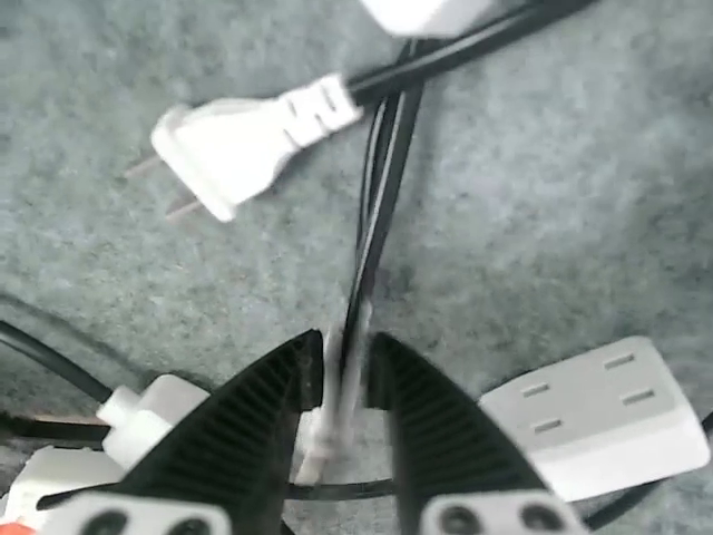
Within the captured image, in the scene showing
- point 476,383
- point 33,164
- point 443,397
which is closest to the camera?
point 443,397

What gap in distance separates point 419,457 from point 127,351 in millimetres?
107

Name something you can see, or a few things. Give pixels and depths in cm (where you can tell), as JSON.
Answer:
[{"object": "black cord", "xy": [359, 302]}, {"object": "white outlet block", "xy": [602, 412], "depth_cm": 12.0}]

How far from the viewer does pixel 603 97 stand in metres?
0.10

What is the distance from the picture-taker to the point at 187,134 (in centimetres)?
10.4

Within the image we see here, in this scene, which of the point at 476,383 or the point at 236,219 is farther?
the point at 476,383

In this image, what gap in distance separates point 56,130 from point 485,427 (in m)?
0.12

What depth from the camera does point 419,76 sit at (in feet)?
0.32

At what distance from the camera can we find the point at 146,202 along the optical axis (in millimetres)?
126

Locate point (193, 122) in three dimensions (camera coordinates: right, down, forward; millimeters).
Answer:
(-36, -30, 104)

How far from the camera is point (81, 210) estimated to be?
0.423 ft

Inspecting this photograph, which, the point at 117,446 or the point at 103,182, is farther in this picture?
the point at 117,446

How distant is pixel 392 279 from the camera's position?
0.428 ft

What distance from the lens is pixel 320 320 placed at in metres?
0.14

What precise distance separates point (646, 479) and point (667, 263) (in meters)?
0.05

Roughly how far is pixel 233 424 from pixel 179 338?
2.59 inches

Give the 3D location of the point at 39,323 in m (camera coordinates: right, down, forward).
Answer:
(-0.099, 0.017, 0.153)

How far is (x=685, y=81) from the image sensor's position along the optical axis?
9.7cm
